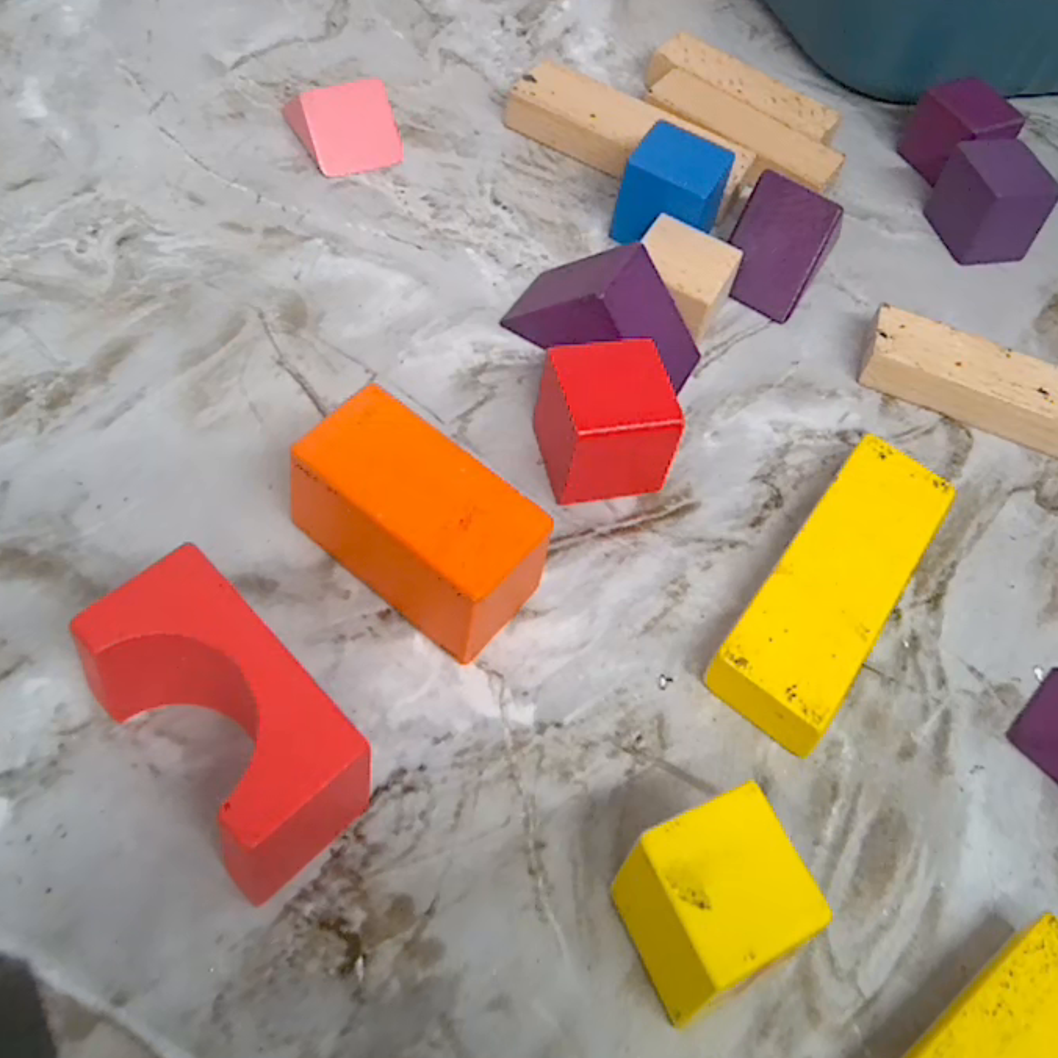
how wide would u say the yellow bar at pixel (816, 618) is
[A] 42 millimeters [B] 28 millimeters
B
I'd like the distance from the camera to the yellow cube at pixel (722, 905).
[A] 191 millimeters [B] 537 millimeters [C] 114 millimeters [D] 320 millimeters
A
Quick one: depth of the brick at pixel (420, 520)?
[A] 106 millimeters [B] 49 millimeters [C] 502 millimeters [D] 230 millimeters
D
